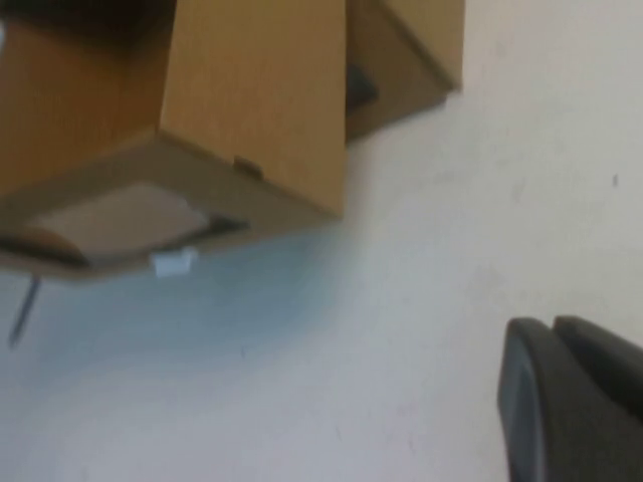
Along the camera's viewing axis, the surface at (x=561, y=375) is 8 centimetres out.
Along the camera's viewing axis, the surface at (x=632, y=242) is 26 centimetres out.
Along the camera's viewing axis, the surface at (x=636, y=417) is 6 centimetres out.
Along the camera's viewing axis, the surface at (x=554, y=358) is 9 centimetres out.
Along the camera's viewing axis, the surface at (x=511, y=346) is 11 centimetres out.
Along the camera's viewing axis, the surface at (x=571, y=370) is 8 centimetres out.
